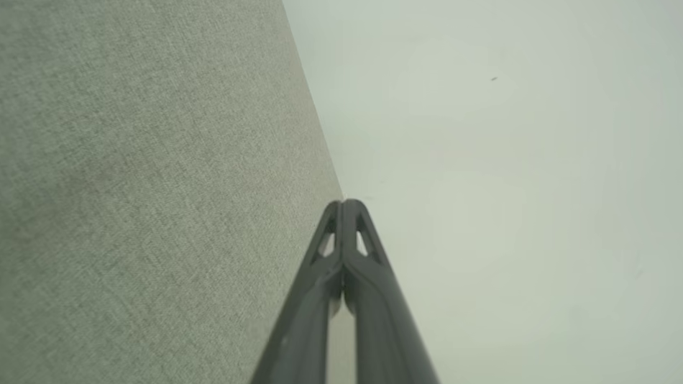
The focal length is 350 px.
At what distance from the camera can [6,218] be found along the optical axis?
118 millimetres

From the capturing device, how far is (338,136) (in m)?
0.60

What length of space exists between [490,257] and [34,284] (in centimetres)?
70.7

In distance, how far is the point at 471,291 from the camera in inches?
28.70

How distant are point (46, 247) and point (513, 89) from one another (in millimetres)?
596

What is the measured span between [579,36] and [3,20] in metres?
0.63

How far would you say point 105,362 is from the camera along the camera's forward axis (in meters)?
0.14

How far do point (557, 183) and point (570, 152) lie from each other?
0.195ft

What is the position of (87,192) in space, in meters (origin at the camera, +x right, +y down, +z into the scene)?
(-0.111, 0.000, 0.148)

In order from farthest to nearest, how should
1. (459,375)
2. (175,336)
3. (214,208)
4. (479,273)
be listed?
(459,375) > (479,273) > (214,208) > (175,336)

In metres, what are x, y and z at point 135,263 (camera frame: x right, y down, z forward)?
(-0.099, 0.035, 0.164)

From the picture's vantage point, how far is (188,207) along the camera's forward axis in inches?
8.05

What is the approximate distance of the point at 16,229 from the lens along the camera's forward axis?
0.12 m

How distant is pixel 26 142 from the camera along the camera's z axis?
5.03 inches

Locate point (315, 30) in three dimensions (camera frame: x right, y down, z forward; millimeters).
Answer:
(-38, -245, 531)

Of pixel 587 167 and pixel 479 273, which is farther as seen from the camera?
pixel 479 273

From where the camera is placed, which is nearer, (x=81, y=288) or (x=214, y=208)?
(x=81, y=288)

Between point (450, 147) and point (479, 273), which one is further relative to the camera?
point (479, 273)

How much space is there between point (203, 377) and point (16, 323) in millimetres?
103

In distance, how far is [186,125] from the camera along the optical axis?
21.7 cm

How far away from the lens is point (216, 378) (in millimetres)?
199

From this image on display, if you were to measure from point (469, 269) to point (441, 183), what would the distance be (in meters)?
0.21

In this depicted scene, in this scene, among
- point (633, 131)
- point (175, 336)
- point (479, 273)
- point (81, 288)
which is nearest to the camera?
point (81, 288)
